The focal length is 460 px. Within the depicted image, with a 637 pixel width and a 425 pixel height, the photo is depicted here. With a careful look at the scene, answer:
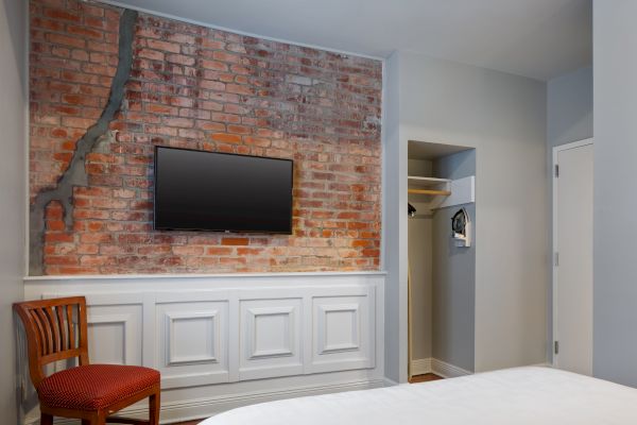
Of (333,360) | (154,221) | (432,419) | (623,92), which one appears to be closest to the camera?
(432,419)

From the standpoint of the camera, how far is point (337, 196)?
11.4 ft

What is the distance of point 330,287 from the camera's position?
11.1ft

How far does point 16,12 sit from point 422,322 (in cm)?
368

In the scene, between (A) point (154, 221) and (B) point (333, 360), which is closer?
(A) point (154, 221)

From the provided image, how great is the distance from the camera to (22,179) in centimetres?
259

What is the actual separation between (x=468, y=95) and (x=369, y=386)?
8.01ft

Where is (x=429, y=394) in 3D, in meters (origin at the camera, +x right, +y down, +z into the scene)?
(0.38, 0.62, 1.58)

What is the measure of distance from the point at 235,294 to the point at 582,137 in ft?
9.94

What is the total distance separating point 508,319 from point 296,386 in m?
1.84

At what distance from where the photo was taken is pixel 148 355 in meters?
2.83

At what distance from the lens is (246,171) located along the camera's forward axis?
3141 millimetres

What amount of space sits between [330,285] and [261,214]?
2.43 feet

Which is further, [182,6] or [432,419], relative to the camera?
[182,6]

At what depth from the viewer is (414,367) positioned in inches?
158

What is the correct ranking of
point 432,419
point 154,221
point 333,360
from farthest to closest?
point 333,360, point 154,221, point 432,419

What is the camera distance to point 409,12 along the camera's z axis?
2.96 meters

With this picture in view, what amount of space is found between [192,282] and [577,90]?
3419mm

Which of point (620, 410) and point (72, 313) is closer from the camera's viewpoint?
point (620, 410)

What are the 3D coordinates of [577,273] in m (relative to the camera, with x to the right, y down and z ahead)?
(2.12, 0.50, 3.76)

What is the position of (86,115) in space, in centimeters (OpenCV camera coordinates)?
(-141, -59, 279)

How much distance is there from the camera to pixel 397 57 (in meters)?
3.53

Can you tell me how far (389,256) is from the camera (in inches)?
141
